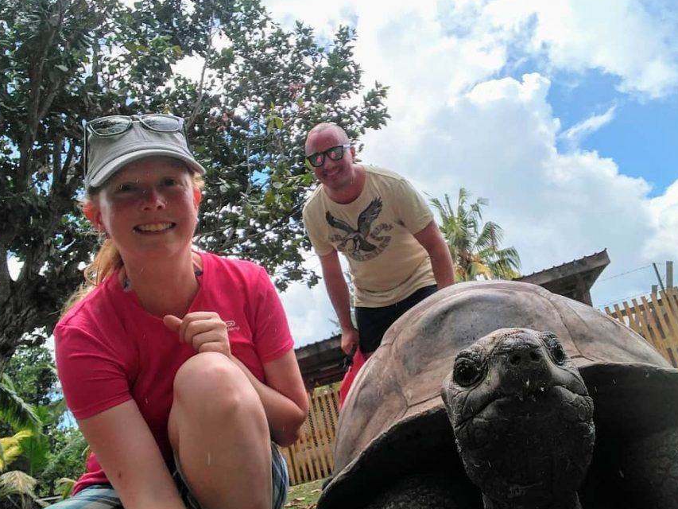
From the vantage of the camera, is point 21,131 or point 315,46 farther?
point 315,46

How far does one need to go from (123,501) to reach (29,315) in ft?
17.7

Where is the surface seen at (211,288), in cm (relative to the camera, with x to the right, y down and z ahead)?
(-35, 9, 173)

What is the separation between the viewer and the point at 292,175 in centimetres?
676

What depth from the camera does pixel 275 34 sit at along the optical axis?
326 inches

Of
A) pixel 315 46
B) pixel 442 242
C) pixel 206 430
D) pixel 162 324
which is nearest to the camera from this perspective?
pixel 206 430

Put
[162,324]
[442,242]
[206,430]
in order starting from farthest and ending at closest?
[442,242] → [162,324] → [206,430]

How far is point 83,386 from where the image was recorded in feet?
4.75

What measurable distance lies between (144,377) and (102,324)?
0.16 m

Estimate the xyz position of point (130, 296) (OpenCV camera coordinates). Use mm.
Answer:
(-537, 108, 1646)

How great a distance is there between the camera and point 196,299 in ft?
5.57

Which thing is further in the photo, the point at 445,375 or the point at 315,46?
the point at 315,46

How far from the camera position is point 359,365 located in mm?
3034

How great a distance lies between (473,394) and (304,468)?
25.5 feet

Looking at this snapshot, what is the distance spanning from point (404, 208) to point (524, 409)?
2086 mm

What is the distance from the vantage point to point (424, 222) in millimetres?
3126

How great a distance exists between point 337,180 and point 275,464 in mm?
1732

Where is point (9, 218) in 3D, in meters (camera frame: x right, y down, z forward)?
(-3.26, -0.36, 6.35)

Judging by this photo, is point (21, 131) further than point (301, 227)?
No

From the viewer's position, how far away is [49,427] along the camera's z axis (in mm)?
22340

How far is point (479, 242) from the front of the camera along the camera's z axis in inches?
796

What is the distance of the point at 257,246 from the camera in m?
7.11

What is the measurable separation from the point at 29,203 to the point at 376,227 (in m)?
4.27
